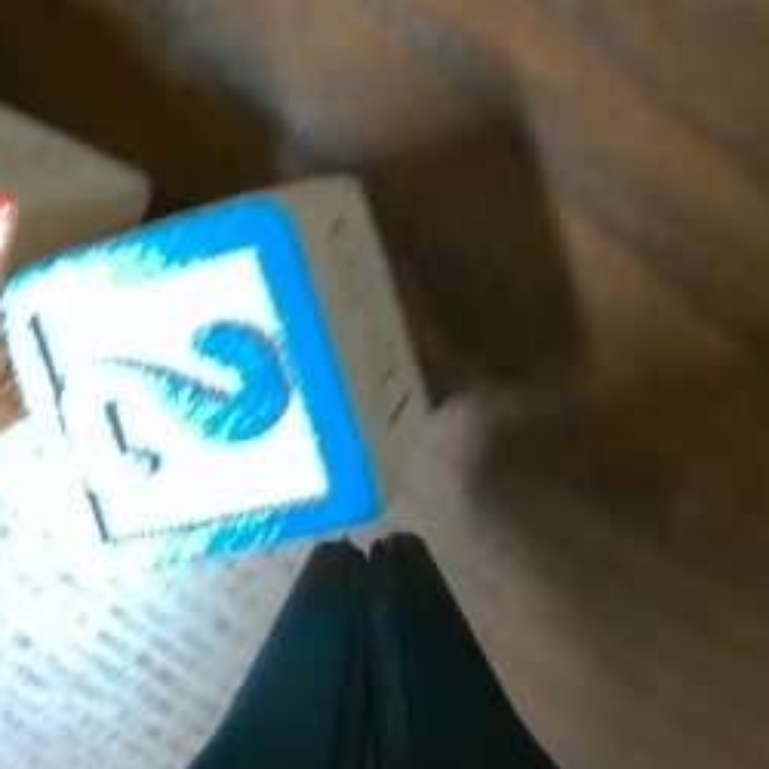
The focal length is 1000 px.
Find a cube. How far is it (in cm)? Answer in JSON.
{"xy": [210, 342], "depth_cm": 8.6}
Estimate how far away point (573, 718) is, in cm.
11.5
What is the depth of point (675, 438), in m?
0.109
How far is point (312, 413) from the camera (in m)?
0.085
